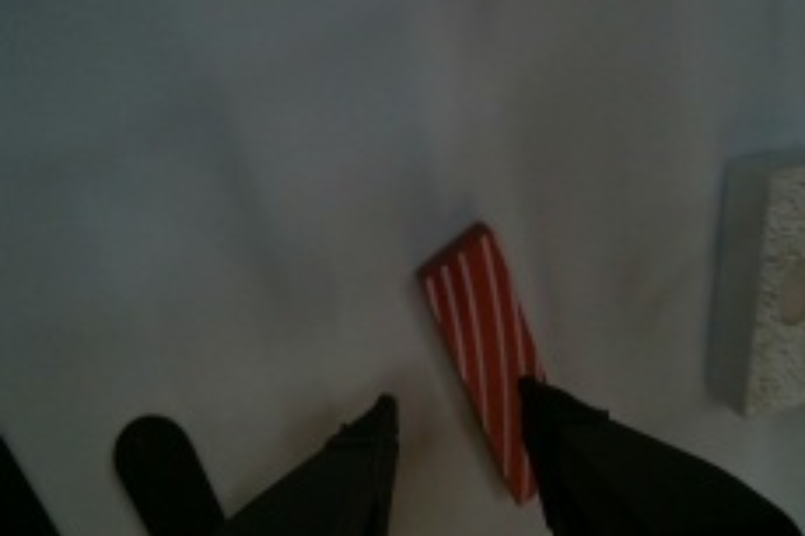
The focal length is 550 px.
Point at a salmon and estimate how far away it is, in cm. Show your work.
Pixel: (484, 341)
Edge pixels: (461, 378), (532, 350)
Span in pixels = √((532 - 461)² + (378 - 350)²) = 76 px
Physical span ≈ 2.6 cm
Distance = focal length · physical span / span in pixels = 550 · 2.6 / 76 = 18.8 cm
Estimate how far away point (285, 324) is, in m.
0.171
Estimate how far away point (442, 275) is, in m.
0.172
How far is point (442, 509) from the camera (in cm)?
20.3
